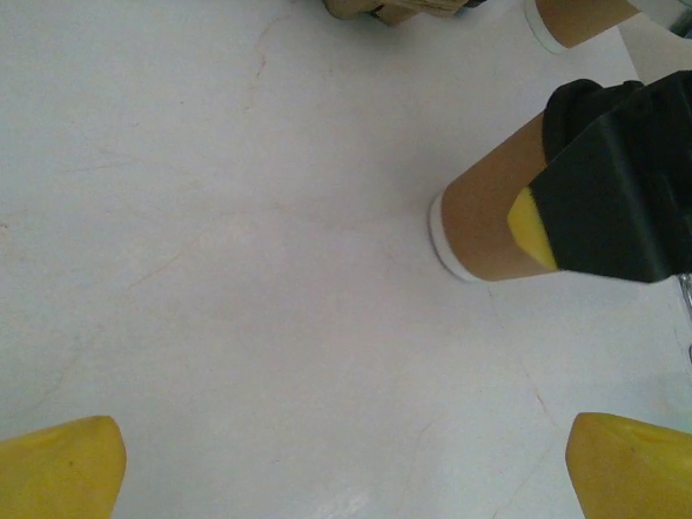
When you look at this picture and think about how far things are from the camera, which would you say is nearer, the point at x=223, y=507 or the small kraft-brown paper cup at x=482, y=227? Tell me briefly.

It looks like the point at x=223, y=507 is nearer.

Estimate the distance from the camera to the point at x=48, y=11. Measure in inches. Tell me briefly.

Its depth is about 7.1 inches.

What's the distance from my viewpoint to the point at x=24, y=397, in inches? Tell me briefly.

About 5.6 inches.

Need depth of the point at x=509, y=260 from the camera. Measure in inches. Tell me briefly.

9.4 inches from the camera.

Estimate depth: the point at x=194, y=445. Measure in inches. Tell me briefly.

Around 6.6 inches.

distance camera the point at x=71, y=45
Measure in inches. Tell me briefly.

Close to 7.1 inches.

